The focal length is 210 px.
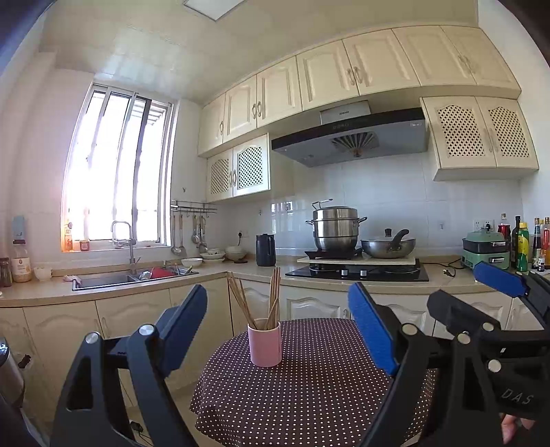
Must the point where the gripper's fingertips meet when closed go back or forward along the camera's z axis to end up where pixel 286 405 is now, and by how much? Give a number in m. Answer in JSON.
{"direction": "forward", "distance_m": 0.167}

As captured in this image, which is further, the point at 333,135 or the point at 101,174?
the point at 101,174

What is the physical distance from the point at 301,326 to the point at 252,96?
1.532 metres

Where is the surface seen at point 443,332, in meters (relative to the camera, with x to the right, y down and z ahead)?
(0.695, 0.425, 0.597)

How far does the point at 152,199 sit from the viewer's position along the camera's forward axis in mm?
1519

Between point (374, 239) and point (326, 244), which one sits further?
point (326, 244)

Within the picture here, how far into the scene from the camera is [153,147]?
4.950ft

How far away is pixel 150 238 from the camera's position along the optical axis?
4.921 ft

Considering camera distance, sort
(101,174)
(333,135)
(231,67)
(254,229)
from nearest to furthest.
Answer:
(333,135)
(101,174)
(231,67)
(254,229)

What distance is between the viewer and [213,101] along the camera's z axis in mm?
1665

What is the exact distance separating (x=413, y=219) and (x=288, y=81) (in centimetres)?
122.8

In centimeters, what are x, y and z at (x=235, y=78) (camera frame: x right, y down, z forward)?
(-34.3, -128.8, 144.0)

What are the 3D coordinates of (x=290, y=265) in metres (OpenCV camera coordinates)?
(0.093, 0.240, 1.409)

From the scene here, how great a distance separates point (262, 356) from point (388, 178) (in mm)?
1290

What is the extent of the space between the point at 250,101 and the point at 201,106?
0.723 metres

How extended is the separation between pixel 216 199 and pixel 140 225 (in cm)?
69.1

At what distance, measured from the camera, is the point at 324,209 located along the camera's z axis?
1.142 m

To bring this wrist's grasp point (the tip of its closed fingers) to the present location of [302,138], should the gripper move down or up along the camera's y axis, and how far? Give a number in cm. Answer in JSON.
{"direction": "up", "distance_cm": 53.3}

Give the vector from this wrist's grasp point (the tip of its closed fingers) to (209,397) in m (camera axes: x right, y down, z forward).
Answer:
(-0.135, 0.302, 0.182)

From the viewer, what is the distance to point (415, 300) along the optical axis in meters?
0.690

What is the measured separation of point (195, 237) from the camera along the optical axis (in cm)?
174.7

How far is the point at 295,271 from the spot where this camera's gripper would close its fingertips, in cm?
109.0

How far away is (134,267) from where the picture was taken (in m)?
1.165

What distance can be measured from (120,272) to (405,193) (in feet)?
6.424

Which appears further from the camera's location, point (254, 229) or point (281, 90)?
point (254, 229)

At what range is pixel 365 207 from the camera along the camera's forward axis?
1.350 metres

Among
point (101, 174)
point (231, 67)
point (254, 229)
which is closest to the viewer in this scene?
point (101, 174)
